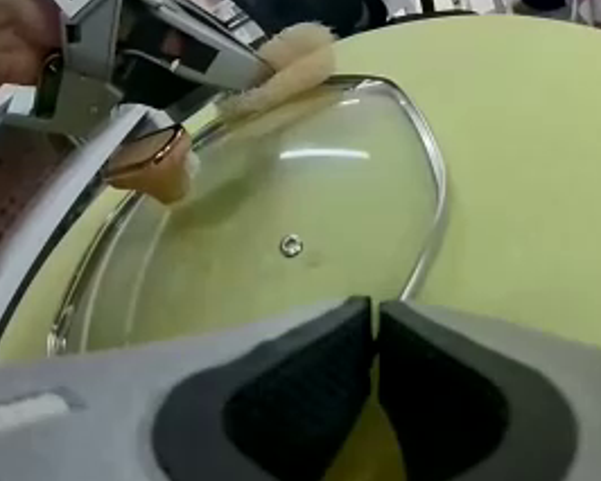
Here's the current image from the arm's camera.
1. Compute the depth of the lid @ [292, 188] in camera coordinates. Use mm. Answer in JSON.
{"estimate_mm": 215}
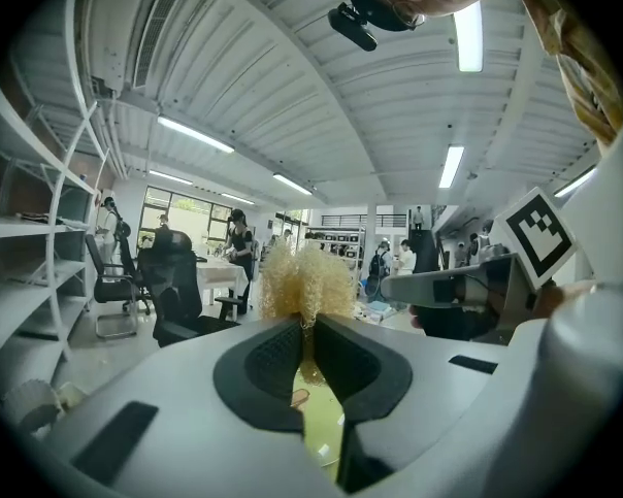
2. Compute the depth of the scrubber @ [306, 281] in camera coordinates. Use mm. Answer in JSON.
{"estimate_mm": 109}
